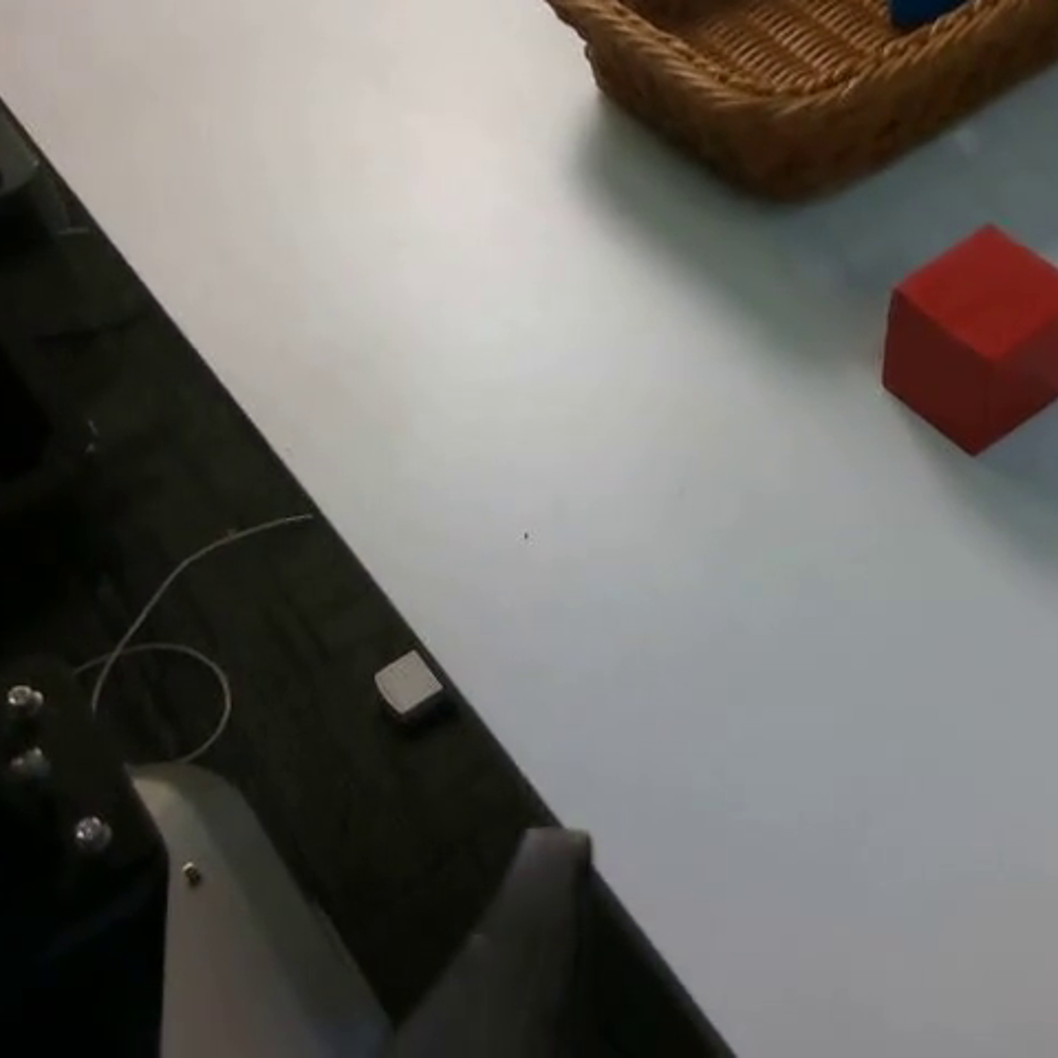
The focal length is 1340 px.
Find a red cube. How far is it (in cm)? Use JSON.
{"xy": [986, 325], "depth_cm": 45.6}
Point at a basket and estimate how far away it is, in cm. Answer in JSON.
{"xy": [794, 98], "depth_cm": 50.8}
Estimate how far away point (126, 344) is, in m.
1.659
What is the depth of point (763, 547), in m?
0.472
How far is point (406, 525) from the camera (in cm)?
49.2
